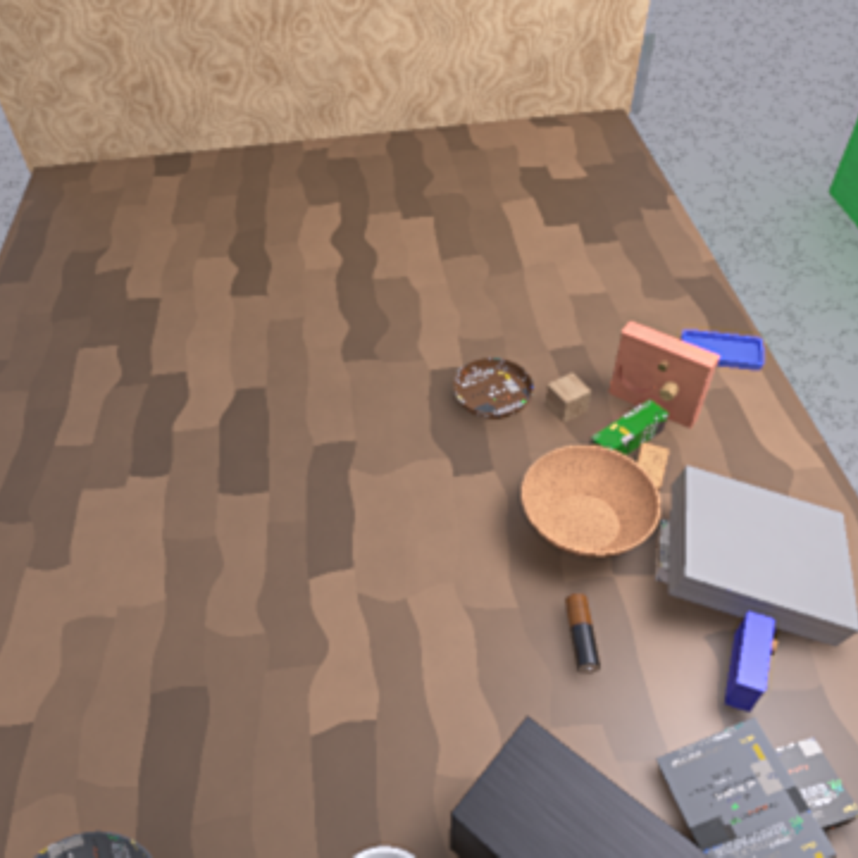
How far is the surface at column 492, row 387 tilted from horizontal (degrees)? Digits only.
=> 0
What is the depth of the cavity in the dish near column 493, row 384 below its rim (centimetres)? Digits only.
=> 1.4
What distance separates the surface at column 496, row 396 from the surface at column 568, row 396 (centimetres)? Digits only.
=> 8.8
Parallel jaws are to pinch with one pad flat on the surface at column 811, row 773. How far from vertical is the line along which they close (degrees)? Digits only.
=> 0
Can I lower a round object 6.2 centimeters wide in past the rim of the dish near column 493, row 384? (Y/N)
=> Y.
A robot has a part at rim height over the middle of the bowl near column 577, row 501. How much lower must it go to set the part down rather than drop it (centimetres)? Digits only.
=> 4.3
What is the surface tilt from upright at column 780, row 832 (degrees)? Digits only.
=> 69
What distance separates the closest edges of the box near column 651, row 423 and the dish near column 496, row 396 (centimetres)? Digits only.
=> 8.9
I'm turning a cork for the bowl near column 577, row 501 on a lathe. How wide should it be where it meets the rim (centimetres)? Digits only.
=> 12.8
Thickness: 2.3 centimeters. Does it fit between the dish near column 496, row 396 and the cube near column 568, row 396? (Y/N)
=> N.
